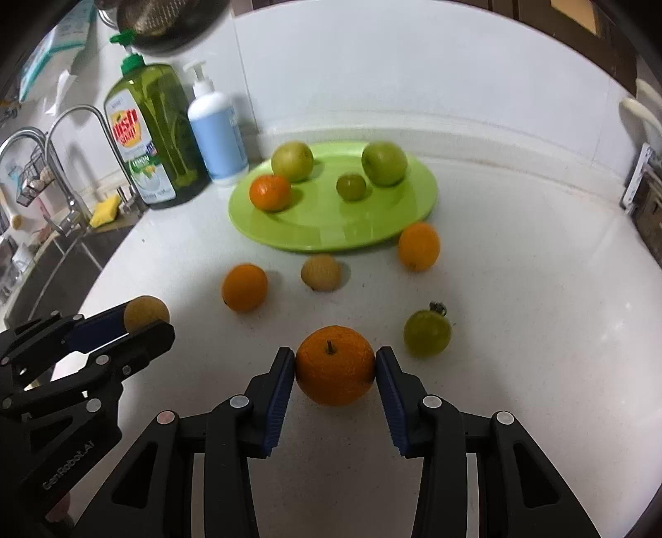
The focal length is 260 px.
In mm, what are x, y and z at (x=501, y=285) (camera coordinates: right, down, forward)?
(134, 1, 173)

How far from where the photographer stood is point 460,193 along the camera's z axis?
10.03 inches

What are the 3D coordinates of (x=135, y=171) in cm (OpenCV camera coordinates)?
(-28.1, -15.9, 25.2)

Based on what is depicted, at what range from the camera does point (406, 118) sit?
291mm

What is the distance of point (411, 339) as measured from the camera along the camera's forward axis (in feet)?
0.46

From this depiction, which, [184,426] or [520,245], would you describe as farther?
[520,245]

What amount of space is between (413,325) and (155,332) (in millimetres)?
141

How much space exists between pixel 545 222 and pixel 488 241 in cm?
11.3

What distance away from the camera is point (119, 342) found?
0.09 m

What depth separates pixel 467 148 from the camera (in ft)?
0.96

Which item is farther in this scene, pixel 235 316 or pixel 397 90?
pixel 397 90

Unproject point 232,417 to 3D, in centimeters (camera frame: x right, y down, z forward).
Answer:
(-3.2, 4.2, 6.7)

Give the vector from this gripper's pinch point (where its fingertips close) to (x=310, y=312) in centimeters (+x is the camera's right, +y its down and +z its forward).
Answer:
(-1.7, -1.7, 4.7)

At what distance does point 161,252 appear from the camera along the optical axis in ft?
0.80

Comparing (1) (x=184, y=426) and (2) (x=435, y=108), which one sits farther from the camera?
(2) (x=435, y=108)

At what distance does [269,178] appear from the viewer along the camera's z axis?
226 mm

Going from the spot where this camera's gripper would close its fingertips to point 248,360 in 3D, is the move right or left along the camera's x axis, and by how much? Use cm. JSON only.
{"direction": "left", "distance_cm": 5.8}

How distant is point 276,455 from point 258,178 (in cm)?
23.3

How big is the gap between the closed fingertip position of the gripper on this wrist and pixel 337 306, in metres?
0.05

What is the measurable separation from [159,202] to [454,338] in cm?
40.0

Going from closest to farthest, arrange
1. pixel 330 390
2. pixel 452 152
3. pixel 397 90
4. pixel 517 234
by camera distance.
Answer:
pixel 330 390 < pixel 517 234 < pixel 397 90 < pixel 452 152

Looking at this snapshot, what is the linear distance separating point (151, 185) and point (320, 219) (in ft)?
0.85

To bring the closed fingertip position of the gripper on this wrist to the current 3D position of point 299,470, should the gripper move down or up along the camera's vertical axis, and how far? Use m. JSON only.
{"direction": "down", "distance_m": 0.064}

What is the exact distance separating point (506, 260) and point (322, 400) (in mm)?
191

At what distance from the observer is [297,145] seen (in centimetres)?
25.2

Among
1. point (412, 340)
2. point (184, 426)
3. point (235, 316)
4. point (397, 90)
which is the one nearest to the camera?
point (184, 426)

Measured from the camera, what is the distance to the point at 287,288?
192 mm
